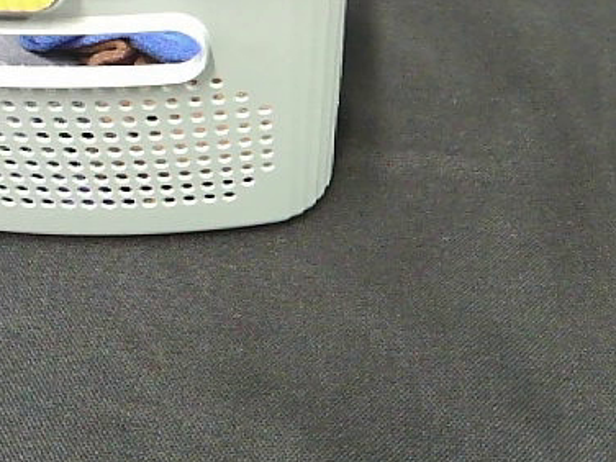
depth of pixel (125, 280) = 0.42 m.
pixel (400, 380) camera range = 0.39 m.
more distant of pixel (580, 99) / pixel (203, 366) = Pixel (580, 99).
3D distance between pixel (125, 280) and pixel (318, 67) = 0.15 m.
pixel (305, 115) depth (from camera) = 0.38 m.
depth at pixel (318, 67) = 0.36 m.
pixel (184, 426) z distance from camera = 0.38 m.
